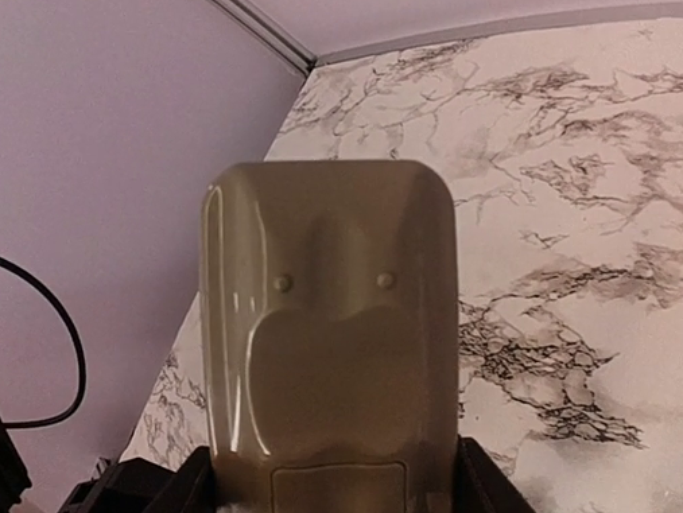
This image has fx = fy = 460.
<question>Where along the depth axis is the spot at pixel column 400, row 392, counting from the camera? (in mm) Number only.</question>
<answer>78</answer>
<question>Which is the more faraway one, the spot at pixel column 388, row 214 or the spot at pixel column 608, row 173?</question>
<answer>spot at pixel column 608, row 173</answer>
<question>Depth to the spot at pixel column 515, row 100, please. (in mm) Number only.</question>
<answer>370</answer>
